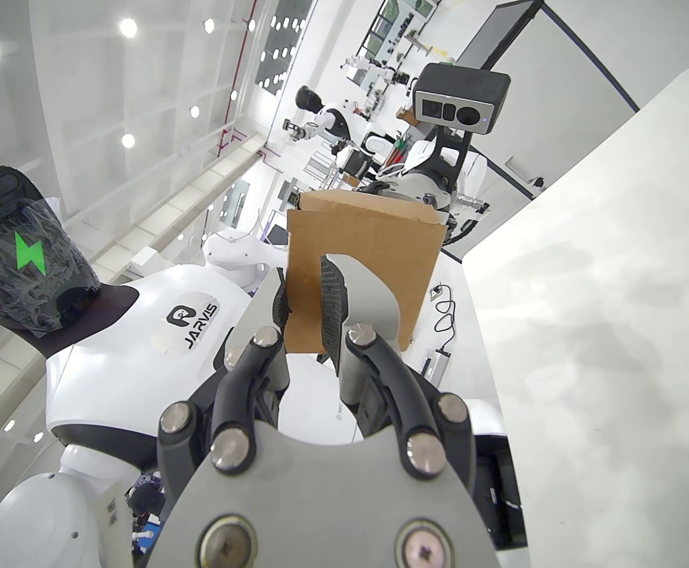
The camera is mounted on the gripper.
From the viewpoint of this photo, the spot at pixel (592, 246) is 433 mm away.
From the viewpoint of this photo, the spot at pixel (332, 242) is 128 mm away.
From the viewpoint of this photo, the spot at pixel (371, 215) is 125 mm away.
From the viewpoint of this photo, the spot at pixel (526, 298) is 509 mm away.
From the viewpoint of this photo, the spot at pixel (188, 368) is 312 mm away.
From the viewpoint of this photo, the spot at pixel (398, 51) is 5238 mm away.
